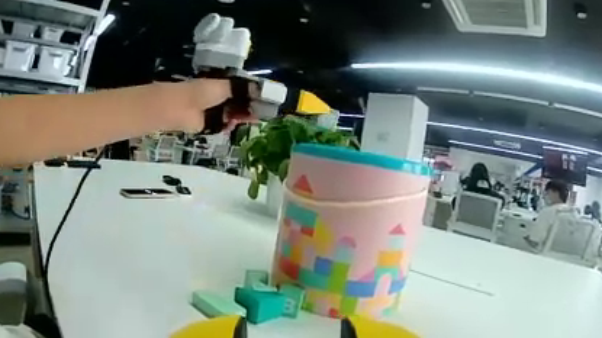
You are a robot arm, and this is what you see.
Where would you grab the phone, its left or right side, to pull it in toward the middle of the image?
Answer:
right
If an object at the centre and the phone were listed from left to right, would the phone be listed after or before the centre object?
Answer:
before
